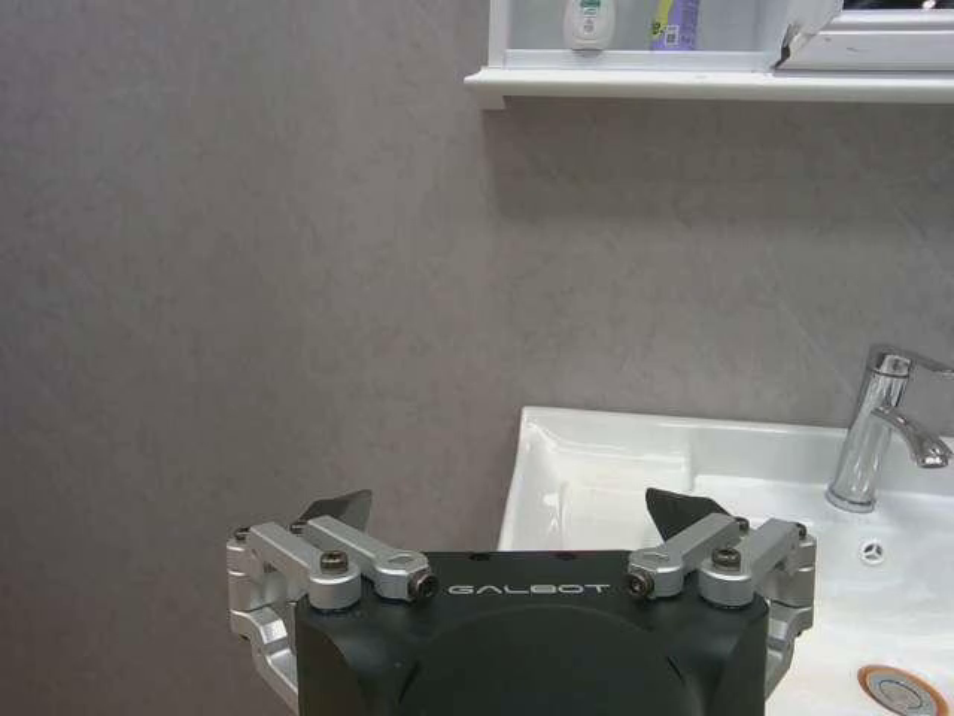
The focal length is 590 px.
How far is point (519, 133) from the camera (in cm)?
68.3
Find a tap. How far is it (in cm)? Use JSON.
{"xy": [889, 366], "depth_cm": 60.7}
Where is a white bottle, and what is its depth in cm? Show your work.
Pixel: (588, 21)
Opposite edges: (564, 25), (614, 25)
Size in the image = 614 - 564 = 50 px
True size ~ 4.9 cm
Distance from the camera = focal length * true size / size in the image = 590 * 4.9 / 50 = 57.8 cm
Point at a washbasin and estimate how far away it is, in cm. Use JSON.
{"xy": [588, 466], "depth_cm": 70.6}
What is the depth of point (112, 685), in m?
1.004
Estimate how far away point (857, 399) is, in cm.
64.3
